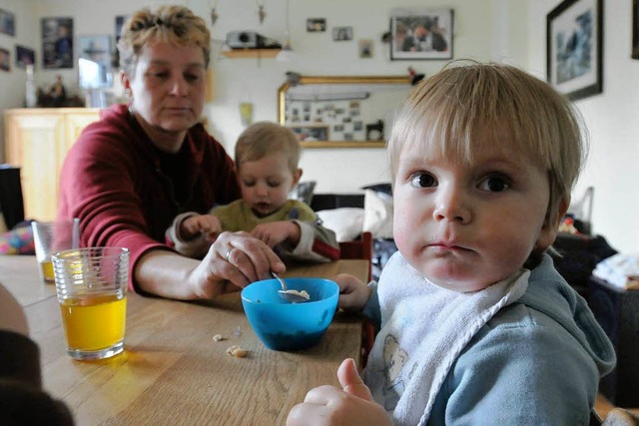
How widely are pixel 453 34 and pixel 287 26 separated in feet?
5.36

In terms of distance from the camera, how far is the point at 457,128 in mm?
659

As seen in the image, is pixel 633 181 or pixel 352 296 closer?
pixel 352 296

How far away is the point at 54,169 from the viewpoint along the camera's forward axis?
541cm

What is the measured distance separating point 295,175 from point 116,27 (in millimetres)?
4625

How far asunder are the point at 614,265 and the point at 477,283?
2.12 m

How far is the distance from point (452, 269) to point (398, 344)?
183 mm

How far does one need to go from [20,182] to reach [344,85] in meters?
3.07

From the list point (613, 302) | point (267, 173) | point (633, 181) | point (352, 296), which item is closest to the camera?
point (352, 296)

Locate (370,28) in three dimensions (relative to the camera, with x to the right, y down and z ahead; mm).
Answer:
(505, -1815, 5219)

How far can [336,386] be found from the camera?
64cm

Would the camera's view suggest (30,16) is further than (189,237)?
Yes

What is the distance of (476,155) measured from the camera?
0.64 meters

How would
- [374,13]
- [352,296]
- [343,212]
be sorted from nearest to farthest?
[352,296] → [343,212] → [374,13]

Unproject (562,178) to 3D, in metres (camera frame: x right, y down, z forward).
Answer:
(0.31, -0.04, 0.68)

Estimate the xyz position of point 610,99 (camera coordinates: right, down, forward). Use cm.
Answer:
(168, -66, 307)

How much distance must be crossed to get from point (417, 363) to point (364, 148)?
4649 millimetres

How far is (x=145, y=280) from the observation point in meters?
1.06

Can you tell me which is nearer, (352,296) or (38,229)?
(352,296)

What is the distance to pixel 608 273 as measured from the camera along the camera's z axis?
244 cm

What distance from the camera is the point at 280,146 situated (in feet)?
5.67

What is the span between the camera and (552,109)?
681 millimetres

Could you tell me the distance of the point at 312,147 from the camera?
5262 millimetres
